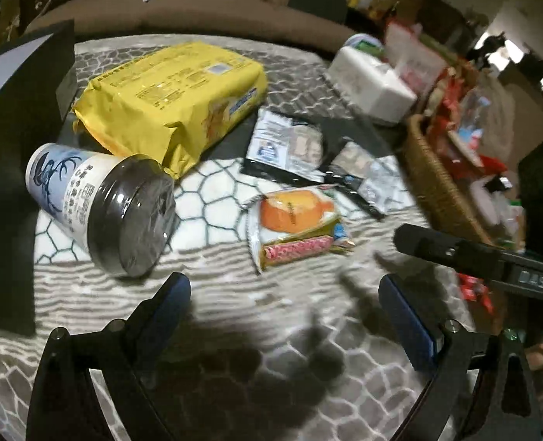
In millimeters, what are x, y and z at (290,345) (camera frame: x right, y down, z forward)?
(14, 101, 174)

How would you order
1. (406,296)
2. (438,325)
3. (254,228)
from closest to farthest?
1. (438,325)
2. (406,296)
3. (254,228)

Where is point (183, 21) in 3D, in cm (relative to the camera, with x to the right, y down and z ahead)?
(-36.3, -76.9, 64.9)

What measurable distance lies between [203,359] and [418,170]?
1.185 ft

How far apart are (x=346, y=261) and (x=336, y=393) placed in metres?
0.131

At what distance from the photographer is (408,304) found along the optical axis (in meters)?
0.085

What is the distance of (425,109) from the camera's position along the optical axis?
392 mm

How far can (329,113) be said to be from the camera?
1.239 feet

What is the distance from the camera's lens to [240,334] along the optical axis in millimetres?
168

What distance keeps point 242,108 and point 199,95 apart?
3.38 inches

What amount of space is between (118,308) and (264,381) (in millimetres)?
123

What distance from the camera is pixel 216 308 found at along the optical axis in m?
0.173

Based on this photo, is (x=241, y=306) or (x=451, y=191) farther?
(x=451, y=191)

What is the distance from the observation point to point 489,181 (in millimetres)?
306

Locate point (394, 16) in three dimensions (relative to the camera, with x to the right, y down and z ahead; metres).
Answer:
(0.903, -1.517, 1.117)

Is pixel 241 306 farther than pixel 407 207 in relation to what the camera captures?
No

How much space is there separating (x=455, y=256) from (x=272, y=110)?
27.5 centimetres

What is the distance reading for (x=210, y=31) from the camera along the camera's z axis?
0.727 meters

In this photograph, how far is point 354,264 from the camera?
0.761ft

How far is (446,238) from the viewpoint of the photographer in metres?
0.116

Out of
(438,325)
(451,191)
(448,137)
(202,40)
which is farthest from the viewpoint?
(202,40)

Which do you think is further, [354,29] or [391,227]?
[354,29]

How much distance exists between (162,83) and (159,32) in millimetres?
850
